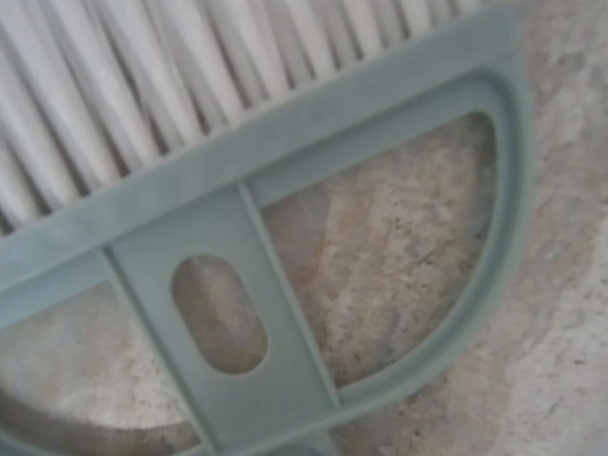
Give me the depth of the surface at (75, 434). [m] Roughly 0.083m from the viewpoint.
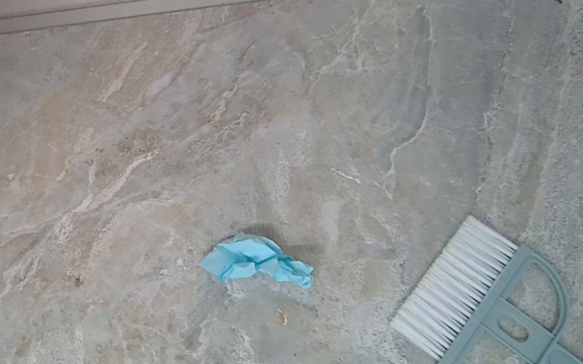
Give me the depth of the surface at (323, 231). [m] Roughly 0.425m from the viewpoint.
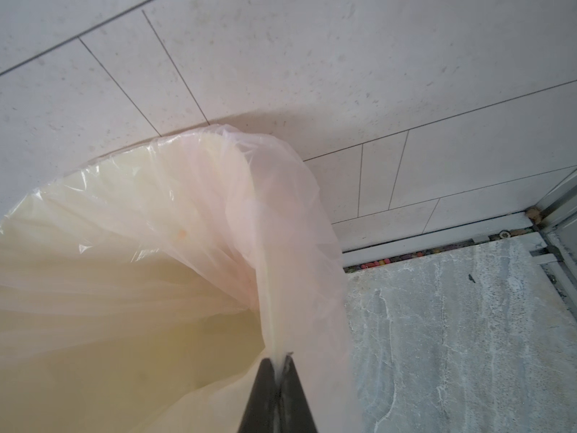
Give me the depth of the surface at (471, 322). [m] Roughly 0.305m from the viewpoint.
